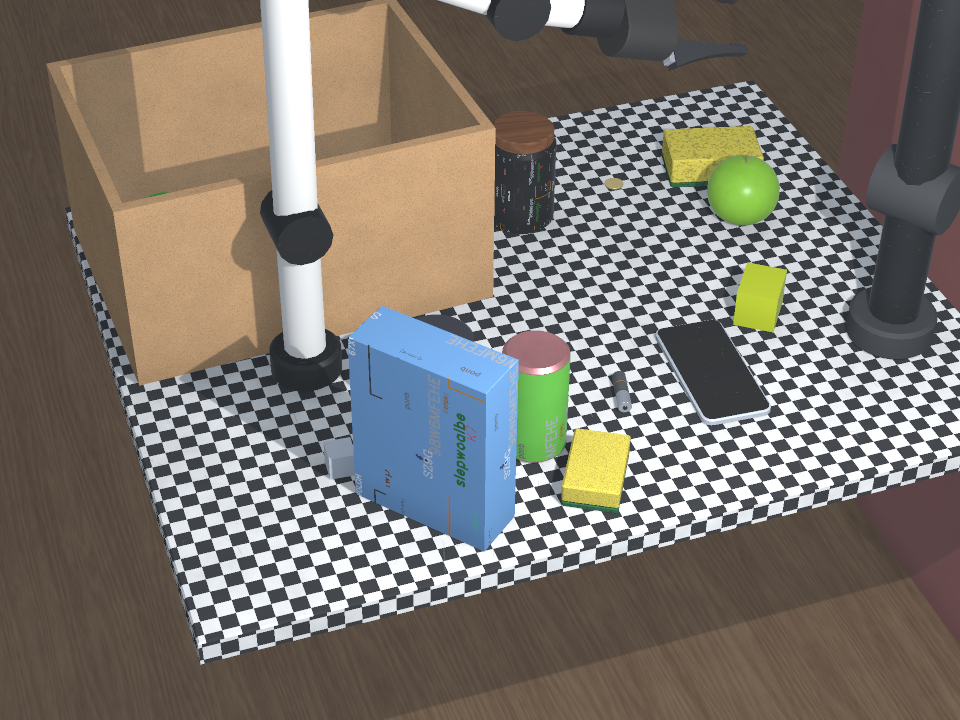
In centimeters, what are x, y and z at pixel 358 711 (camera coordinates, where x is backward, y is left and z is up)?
(-239.0, 16.0, -46.2)

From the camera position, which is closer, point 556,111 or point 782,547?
point 782,547

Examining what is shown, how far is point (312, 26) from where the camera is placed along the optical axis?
80.74 inches

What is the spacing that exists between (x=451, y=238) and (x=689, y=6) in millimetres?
2065

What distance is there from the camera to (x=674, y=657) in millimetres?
2465

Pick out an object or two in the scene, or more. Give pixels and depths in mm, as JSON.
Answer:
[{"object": "box", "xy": [434, 426], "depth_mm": 1647}, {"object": "jar", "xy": [524, 172], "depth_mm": 2040}]

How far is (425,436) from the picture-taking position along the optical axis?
5.451ft

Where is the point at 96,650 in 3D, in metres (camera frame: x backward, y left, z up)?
(-2.468, 0.521, -0.395)

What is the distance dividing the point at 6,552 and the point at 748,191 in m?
1.22

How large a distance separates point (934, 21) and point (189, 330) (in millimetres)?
798

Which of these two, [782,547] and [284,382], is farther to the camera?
[782,547]

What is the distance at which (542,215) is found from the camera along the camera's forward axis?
2.09 metres

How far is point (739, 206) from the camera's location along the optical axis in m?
2.07

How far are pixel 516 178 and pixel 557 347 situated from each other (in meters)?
0.35

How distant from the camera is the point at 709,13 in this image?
3827 millimetres

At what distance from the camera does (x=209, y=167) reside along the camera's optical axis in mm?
2111

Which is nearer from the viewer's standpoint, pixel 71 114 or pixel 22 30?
pixel 71 114

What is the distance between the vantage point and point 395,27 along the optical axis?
2064mm
